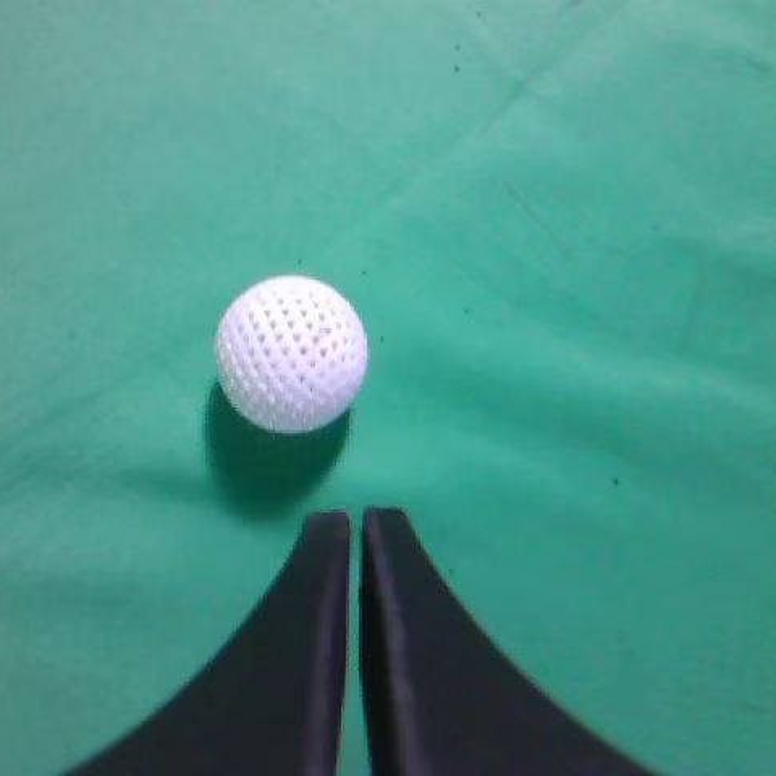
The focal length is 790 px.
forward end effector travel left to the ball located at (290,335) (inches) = 3
